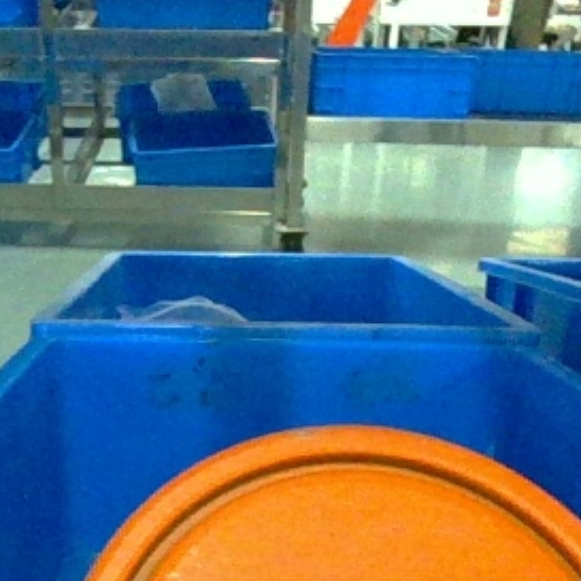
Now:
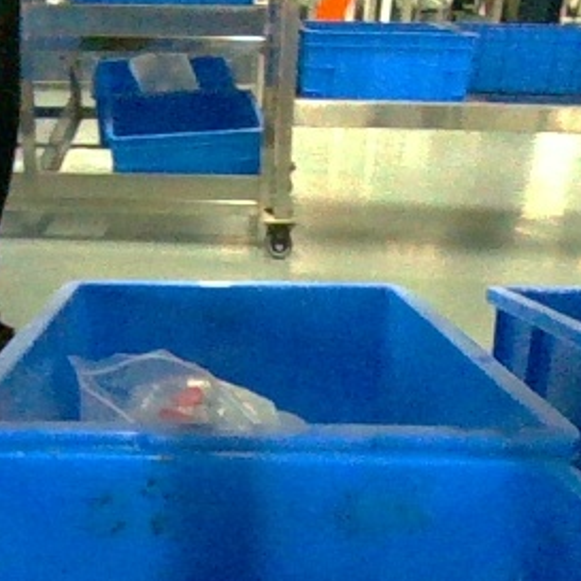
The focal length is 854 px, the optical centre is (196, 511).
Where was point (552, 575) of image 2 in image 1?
[517, 430]
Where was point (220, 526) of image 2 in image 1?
[255, 398]
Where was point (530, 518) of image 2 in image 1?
[501, 391]
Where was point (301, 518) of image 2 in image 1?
[319, 391]
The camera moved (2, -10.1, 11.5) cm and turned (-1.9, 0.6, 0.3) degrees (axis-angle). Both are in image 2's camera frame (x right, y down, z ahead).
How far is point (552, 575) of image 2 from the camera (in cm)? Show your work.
Match in image 1: (517, 430)
Lens distortion: small
Corrected for the turn = (517, 430) rotated by (1.9, -0.6, -0.3) degrees = (508, 400)
Parallax in y = 400 - 575 = -175 px
Pixels from centre = 400 - 511 = -111 px
Depth = (focal length * move down - pixels from centre * move ahead) / parallax = (854 * (-10.1) - (-111) * 11.5) / (-175) = (-8625.4 - (-1276.5)) / (-175) = -7348.9 / (-175) = 42.0 cm
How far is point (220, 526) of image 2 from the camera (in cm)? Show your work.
Match in image 1: (255, 398)
Lens distortion: small
Corrected for the turn = (255, 398) rotated by (1.9, -0.6, -0.3) degrees = (246, 369)
Parallax in y = 369 - 526 = -157 px
Pixels from centre = 369 - 511 = -142 px
Depth = (focal length * move down - pixels from centre * move ahead) / parallax = (854 * (-10.1) - (-142) * 11.5) / (-157) = (-8625.4 - (-1633)) / (-157) = -6992.4 / (-157) = 44.5 cm
